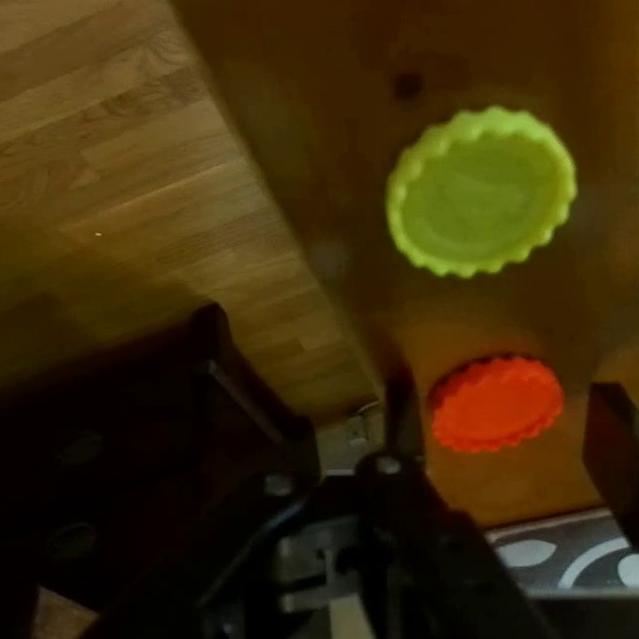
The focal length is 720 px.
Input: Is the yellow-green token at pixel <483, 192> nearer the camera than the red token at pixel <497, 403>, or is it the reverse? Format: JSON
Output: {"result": "yellow-green token"}
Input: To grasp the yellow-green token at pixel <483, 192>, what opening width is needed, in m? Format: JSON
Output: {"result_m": 0.032}
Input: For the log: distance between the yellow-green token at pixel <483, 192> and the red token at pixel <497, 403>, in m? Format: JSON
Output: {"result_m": 0.062}
